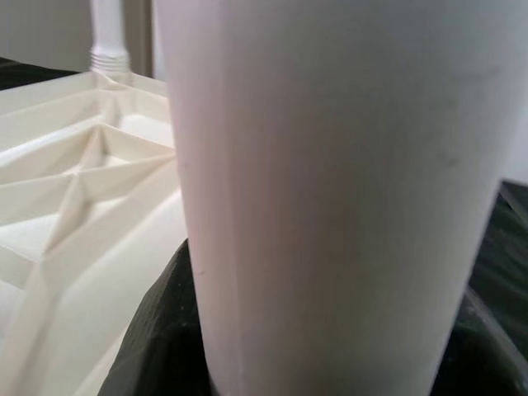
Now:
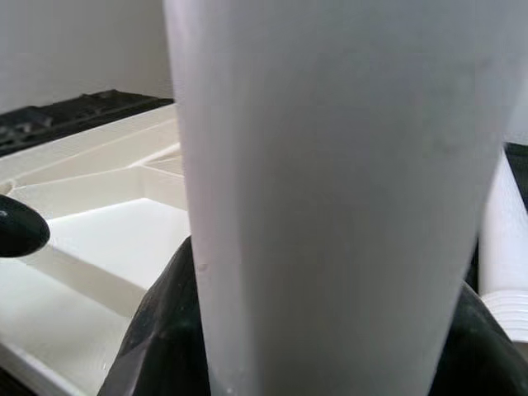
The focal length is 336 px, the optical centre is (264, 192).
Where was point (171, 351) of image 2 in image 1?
on the gripper
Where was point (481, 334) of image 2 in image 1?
on the gripper
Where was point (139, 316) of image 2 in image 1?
on the gripper
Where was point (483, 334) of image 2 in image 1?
on the gripper
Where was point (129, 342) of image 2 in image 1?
on the gripper
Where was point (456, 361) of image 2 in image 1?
on the gripper
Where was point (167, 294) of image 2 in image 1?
on the gripper
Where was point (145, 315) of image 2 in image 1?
on the gripper
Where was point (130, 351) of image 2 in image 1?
on the gripper
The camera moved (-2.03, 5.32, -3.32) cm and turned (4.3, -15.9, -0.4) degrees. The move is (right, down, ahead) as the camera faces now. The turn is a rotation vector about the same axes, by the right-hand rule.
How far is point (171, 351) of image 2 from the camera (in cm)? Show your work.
Same point in image 1: it moves with the camera, so can't triangulate
Depth ≈ 5.6 cm
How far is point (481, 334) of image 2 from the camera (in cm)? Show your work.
Same point in image 1: it moves with the camera, so can't triangulate
Depth ≈ 6.0 cm
